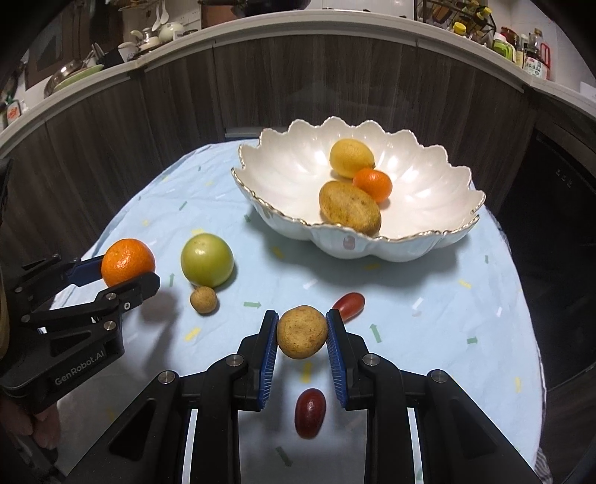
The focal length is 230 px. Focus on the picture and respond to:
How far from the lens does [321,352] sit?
0.16 metres

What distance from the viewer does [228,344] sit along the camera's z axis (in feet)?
0.52

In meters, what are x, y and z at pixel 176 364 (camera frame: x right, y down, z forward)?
(-0.096, 0.084, 0.144)

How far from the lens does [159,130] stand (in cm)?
71.0

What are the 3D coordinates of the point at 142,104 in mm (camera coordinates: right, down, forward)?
(-644, -614, 604)

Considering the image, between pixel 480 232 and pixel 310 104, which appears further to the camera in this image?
pixel 310 104

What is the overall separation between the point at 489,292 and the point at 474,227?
0.10m

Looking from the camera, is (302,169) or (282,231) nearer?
(282,231)

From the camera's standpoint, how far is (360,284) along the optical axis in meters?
0.20

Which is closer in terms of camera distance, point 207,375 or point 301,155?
point 207,375

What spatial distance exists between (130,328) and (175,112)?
0.84 meters

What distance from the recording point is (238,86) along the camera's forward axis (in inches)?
21.68

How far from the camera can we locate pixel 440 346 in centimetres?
14.9

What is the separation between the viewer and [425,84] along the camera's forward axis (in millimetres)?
416

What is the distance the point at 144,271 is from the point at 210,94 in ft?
2.40

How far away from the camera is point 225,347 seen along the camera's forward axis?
15.8 centimetres

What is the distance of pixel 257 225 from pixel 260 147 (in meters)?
0.11

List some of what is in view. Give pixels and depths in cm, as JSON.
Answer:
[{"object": "lemon", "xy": [351, 158], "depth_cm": 26.6}, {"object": "small mandarin", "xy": [373, 185], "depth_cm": 23.7}, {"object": "big mandarin", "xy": [127, 261], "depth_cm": 12.7}, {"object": "brown oblong fruit", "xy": [349, 206], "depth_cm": 21.1}, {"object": "tan round fruit", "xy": [302, 331], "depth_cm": 10.0}, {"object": "blue cloth", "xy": [428, 298], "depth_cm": 18.1}]
